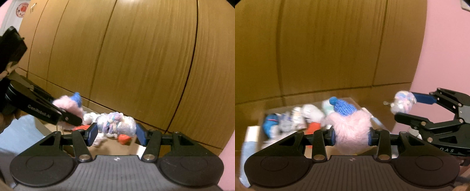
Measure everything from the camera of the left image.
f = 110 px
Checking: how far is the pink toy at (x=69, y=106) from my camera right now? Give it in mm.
Its depth is about 167 millimeters.

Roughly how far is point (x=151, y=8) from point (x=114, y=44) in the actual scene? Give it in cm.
The distance is about 20.6 centimeters.

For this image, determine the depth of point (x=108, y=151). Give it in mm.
Its depth is about 307 millimeters.

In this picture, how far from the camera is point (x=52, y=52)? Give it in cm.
The depth is 48.4 centimeters.

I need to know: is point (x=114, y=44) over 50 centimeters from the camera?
No.

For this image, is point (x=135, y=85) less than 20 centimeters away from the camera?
No.

